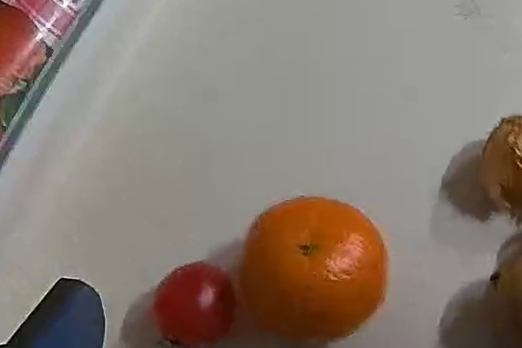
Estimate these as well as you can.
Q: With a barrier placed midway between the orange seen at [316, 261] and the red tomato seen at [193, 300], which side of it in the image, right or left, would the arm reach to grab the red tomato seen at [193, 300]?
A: Left.
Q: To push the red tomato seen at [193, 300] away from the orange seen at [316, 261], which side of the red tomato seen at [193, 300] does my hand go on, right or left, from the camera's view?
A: Right.
